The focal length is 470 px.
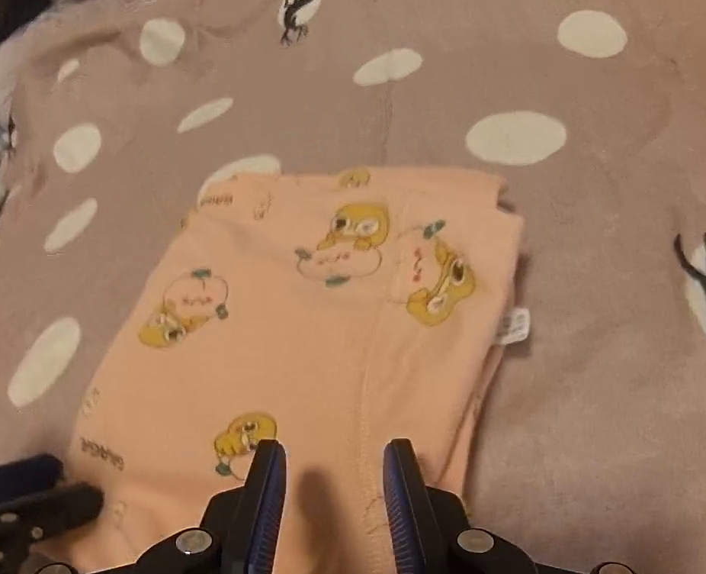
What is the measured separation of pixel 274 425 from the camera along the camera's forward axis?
0.500ft

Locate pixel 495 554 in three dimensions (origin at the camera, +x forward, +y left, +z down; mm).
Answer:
(70, -26, 46)

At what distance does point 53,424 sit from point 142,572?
0.202 meters

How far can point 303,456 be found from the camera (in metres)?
0.141

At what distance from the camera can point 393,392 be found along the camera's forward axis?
14.6cm

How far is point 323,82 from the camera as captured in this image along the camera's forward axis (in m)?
0.430

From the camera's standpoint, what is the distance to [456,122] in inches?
12.35

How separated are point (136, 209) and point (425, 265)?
0.925ft

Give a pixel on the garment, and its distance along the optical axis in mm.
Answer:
[310,330], 180 mm

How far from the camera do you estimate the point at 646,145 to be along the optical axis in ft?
0.788

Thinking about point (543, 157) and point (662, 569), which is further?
point (543, 157)

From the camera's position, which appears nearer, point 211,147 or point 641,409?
point 641,409

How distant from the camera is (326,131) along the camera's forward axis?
1.176ft

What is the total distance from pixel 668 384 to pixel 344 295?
0.428 feet

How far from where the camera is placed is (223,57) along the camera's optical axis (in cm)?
51.9

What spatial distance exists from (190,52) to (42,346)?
0.423 m

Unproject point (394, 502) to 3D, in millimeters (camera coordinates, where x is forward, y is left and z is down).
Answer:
(92, -9, 45)

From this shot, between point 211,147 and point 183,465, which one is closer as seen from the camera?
point 183,465
